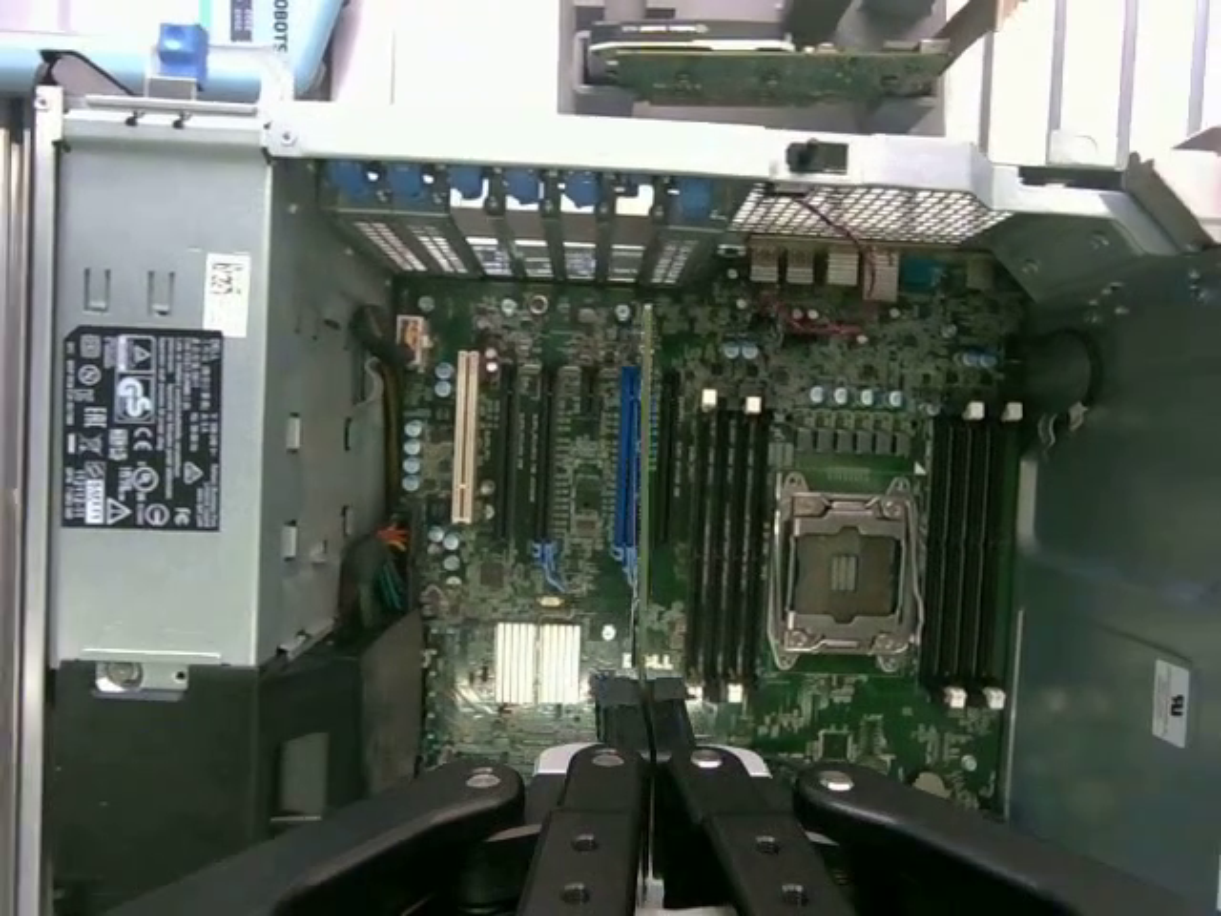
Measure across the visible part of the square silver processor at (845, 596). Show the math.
Real size ~ 8.3 cm
Edge pixels: (845, 495), (845, 653)
Apparent size = 653 - 495 = 158 px
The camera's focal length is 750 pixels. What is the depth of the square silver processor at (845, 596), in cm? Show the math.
Distance from the camera = focal length * real size / apparent size = 750 * 8.3 / 158 = 39.4 cm
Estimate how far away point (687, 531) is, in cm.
39.1
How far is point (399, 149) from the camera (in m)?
0.233
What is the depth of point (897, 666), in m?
0.396
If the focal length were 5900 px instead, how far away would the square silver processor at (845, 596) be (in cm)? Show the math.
Distance from the camera = focal length * real size / apparent size = 5900 * 8.3 / 158 = 309.9 cm
